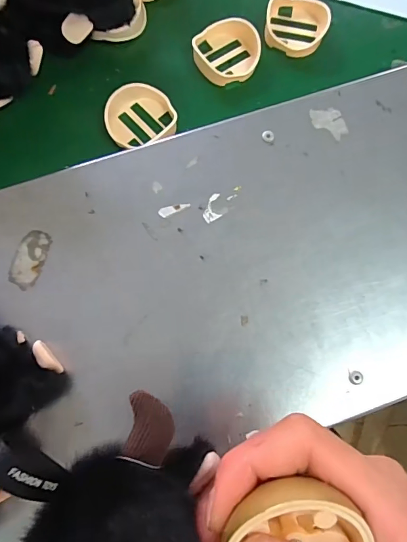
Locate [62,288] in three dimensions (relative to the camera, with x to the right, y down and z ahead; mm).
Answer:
(-100, 12, 292)

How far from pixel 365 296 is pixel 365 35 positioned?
25.6cm

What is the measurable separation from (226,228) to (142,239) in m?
0.063

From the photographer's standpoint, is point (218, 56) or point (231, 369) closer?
point (231, 369)

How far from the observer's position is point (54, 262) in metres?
0.297

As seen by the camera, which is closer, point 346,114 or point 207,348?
point 207,348

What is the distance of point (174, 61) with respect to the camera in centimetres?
36.9

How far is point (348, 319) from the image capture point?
0.961 feet

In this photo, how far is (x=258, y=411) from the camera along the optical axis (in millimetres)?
275

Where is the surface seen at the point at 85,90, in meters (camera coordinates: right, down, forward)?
(-0.105, -0.161, 0.366)

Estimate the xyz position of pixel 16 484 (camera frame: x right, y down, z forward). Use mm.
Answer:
(-57, 65, 124)

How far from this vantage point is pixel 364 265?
30.0 centimetres

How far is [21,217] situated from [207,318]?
15.6 cm

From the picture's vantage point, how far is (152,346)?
28.7cm

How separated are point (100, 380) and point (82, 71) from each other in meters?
0.266

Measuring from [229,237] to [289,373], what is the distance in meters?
0.105

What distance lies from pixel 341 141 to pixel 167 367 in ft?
0.719

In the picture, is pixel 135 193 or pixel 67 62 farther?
pixel 67 62

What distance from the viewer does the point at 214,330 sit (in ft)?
0.953

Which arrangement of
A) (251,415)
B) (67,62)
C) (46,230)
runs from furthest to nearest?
(67,62) > (46,230) > (251,415)

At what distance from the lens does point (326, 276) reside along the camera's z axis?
0.298m

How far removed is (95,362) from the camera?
0.280 metres

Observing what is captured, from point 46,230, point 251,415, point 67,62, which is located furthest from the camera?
point 67,62
